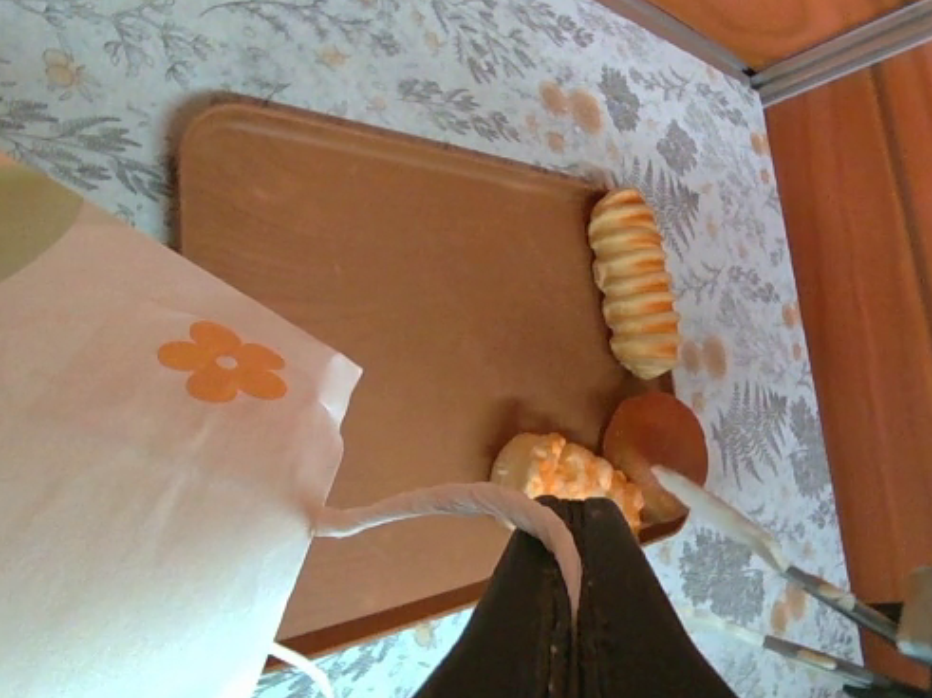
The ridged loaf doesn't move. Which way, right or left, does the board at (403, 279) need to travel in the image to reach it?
right

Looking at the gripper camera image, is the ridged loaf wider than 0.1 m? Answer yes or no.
no

